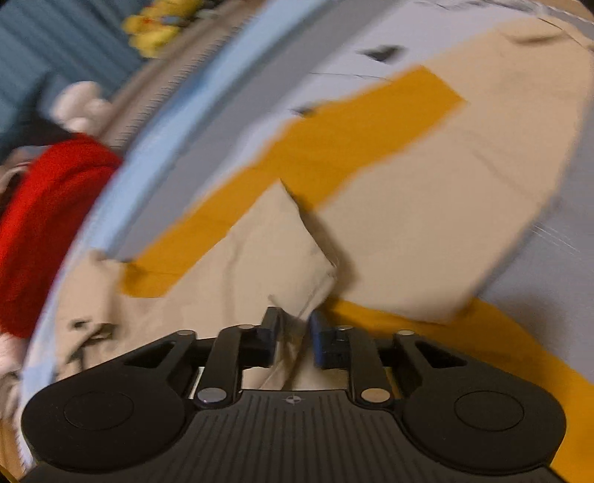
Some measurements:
What's the range from the camera to the surface at (401, 114)? 9.5 inches
Which sits closer to the camera, the surface at (387, 401) or the surface at (261, 85), in this frame? the surface at (387, 401)
Determine the additional camera distance of the surface at (374, 41) over the surface at (368, 283). 7.1 inches
Depth of the surface at (236, 168) from the viewer? 14.1 inches
